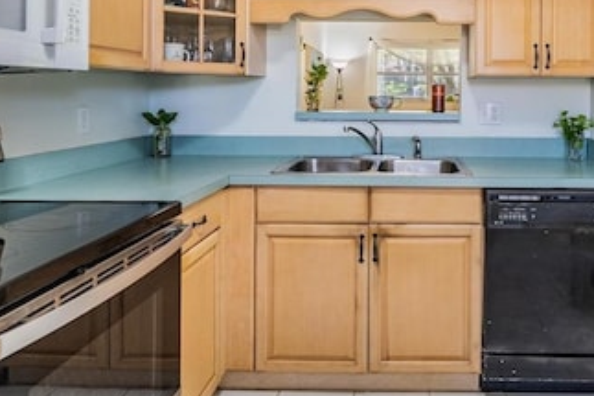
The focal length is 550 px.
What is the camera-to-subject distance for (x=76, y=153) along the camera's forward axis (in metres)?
2.35

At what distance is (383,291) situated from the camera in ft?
7.52

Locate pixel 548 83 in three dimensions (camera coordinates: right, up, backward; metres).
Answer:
(1.29, 0.58, -2.58)

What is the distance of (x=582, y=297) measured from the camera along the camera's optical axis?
2.09 meters

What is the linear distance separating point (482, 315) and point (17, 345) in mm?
1664

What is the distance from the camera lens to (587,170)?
2.20m

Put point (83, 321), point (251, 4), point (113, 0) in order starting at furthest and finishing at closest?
point (251, 4) > point (113, 0) > point (83, 321)

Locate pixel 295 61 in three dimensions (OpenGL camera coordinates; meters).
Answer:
(0.00, 0.71, -2.84)

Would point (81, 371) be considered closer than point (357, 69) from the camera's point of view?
Yes

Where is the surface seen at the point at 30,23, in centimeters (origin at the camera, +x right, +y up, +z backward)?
(-62, 43, -141)

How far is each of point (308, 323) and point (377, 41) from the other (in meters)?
1.44

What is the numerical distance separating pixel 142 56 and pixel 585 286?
6.60 feet

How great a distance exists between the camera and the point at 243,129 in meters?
2.93

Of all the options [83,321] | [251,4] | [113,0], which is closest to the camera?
[83,321]

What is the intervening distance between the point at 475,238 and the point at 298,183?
753 millimetres

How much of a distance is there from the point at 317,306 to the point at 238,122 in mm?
1088

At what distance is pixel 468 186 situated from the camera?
6.99 ft

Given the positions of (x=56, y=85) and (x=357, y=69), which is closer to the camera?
(x=56, y=85)

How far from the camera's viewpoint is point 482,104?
2.67m

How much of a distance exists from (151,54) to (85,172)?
1.77 feet

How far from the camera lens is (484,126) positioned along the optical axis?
8.80 feet

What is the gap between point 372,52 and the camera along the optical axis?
2.80 metres

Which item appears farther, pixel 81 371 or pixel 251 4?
pixel 251 4
